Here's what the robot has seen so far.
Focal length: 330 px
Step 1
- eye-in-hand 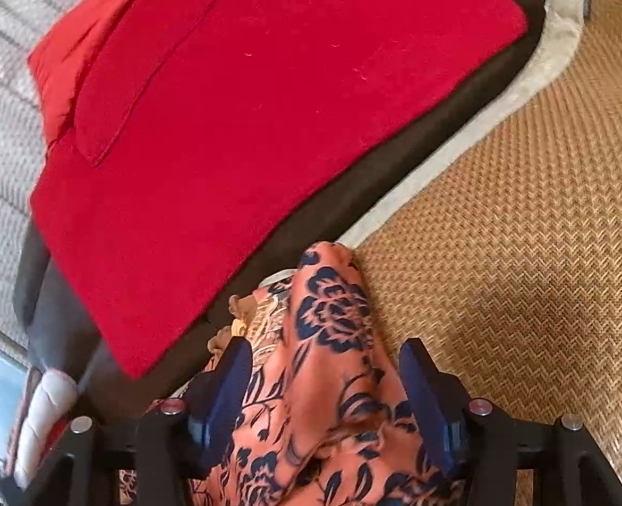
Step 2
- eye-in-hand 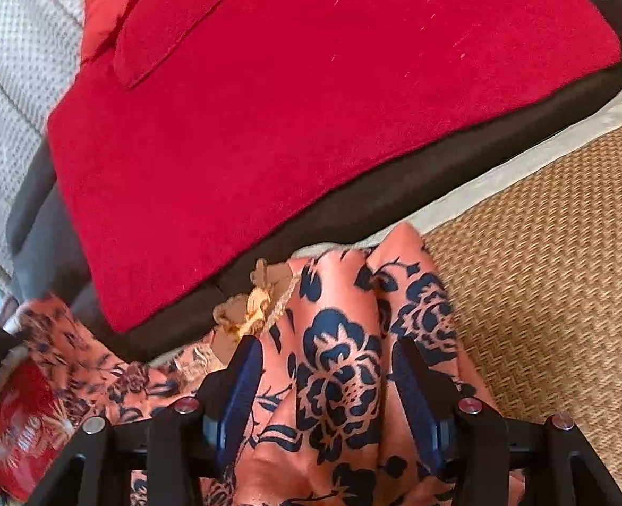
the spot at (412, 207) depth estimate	331 mm
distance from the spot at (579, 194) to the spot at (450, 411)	272 mm
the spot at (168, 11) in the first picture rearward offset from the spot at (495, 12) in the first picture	100 mm
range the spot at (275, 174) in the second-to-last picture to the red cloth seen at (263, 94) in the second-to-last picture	107 mm
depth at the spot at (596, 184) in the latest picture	210 mm
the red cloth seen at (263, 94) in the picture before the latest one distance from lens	380 mm
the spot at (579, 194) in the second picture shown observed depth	220 mm
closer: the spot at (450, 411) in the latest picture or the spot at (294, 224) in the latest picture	the spot at (450, 411) in the latest picture
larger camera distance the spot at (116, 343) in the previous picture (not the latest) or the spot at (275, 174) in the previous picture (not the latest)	the spot at (116, 343) in the previous picture (not the latest)
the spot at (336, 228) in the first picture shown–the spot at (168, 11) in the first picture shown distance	439 mm
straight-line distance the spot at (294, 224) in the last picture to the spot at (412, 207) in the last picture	134 mm
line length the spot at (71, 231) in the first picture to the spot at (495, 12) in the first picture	829 mm
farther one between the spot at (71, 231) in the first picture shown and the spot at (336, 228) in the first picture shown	the spot at (71, 231) in the first picture shown
